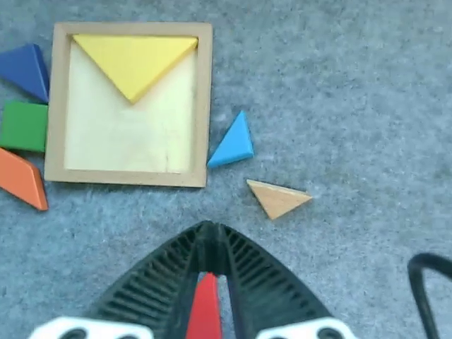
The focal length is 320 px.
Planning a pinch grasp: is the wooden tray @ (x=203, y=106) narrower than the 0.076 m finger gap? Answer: No
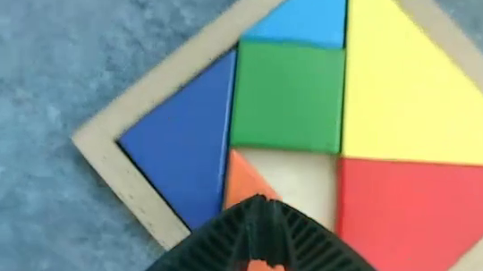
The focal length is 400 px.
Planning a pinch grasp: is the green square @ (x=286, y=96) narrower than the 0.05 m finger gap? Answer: Yes
